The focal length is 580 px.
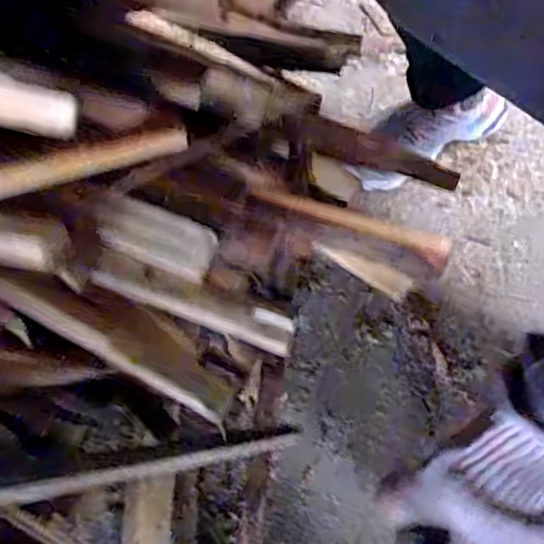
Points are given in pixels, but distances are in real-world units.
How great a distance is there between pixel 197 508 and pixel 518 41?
0.466 meters

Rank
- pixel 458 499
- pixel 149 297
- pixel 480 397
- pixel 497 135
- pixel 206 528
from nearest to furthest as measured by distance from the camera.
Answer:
pixel 149 297
pixel 458 499
pixel 206 528
pixel 480 397
pixel 497 135

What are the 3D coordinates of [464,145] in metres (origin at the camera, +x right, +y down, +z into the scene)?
(0.242, -0.161, 0.732)

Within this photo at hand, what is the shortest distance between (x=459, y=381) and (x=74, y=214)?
0.472m

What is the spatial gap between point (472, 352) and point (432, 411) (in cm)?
8.0

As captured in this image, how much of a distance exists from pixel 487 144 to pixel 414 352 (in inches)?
11.45

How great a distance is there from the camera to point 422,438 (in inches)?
23.17

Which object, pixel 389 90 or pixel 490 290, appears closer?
pixel 490 290

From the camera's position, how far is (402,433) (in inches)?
23.30

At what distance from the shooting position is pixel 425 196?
2.329 feet

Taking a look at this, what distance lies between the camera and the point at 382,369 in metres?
0.622

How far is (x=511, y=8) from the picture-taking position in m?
0.353

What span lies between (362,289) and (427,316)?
0.074 m

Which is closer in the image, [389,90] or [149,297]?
[149,297]

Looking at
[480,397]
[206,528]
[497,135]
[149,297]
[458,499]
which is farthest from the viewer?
[497,135]

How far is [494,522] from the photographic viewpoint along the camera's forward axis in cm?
30.8

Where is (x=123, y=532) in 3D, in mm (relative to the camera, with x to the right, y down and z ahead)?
(-132, 229, 531)

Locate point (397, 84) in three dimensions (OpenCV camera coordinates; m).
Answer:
(0.175, -0.261, 0.794)

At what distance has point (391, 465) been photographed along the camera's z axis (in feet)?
1.895

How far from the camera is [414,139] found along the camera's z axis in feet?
2.263

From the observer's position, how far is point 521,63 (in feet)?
1.190

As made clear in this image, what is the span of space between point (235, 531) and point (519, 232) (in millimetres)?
454

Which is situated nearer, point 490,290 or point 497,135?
point 490,290
